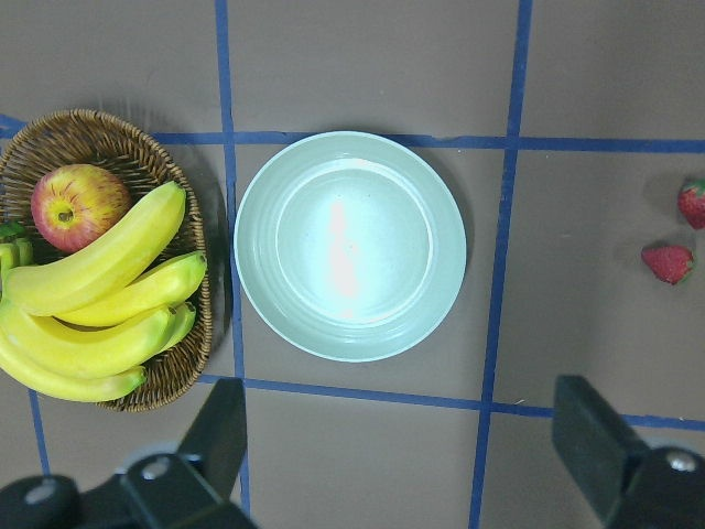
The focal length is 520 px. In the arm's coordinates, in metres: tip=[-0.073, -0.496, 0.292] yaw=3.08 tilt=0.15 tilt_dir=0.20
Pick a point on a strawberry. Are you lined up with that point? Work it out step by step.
Strawberry: pixel (672, 263)
Going straight down, the gripper lands at: (431, 227)
Gap right in the picture ≈ 0.183 m
Gap up in the picture ≈ -0.024 m
Picture right, in the arm's axes = (cos(yaw), sin(yaw)) = (cos(3.08), sin(3.08)) = (-0.998, 0.062)
Picture up, in the arm's axes = (-sin(yaw), cos(yaw)) = (-0.062, -0.998)
Move = gap right × picture right + gap up × picture up = 0.183 × (-0.998, 0.062) + (-0.024) × (-0.062, -0.998) = (-0.181, 0.035) m
New position = tip + move = (-0.073, -0.496) + (-0.181, 0.035) = (-0.254, -0.461) m
Distance to move = √((-0.181)² + 0.035²) = 0.184 m
Lined up (within 0.02 m)? 0.184 ≥ 0.02, so no
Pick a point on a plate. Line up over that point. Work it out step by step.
Plate: pixel (348, 241)
Going straight down, the gripper lands at: (431, 227)
Gap right in the picture ≈ -0.070 m
Gap up in the picture ≈ -0.014 m
Picture right, in the arm's axes = (cos(yaw), sin(yaw)) = (cos(3.08), sin(3.08)) = (-0.998, 0.062)
Picture up, in the arm's axes = (-sin(yaw), cos(yaw)) = (-0.062, -0.998)
Move = gap right × picture right + gap up × picture up = -0.070 × (-0.998, 0.062) + (-0.014) × (-0.062, -0.998) = (0.071, 0.010) m
New position = tip + move = (-0.073, -0.496) + (0.071, 0.010) = (-0.002, -0.486) m
Distance to move = √(0.071² + 0.010²) = 0.072 m
Lined up to begin with (within 0.02 m)? 0.072 ≥ 0.02, so no
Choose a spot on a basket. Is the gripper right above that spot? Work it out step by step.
Basket: pixel (79, 135)
Going straight down, the gripper lands at: (431, 227)
Gap right in the picture ≈ -0.301 m
Gap up in the picture ≈ 0.082 m
Picture right, in the arm's axes = (cos(yaw), sin(yaw)) = (cos(3.08), sin(3.08)) = (-0.998, 0.062)
Picture up, in the arm's axes = (-sin(yaw), cos(yaw)) = (-0.062, -0.998)
Move = gap right × picture right + gap up × picture up = -0.301 × (-0.998, 0.062) + 0.082 × (-0.062, -0.998) = (0.295, -0.100) m
New position = tip + move = (-0.073, -0.496) + (0.295, -0.100) = (0.222, -0.596) m
Distance to move = √(0.295² + (-0.100)²) = 0.311 m
Lined up (within 0.02 m)? 0.311 ≥ 0.02, so no
